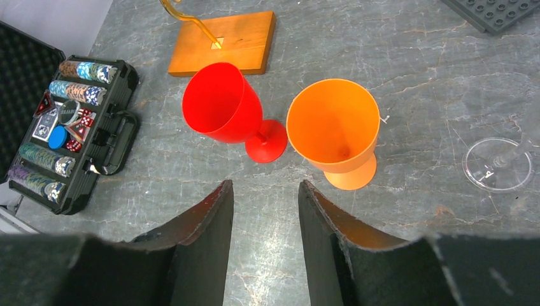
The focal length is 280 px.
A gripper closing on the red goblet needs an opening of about 7.2cm.
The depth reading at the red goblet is 36.1cm.
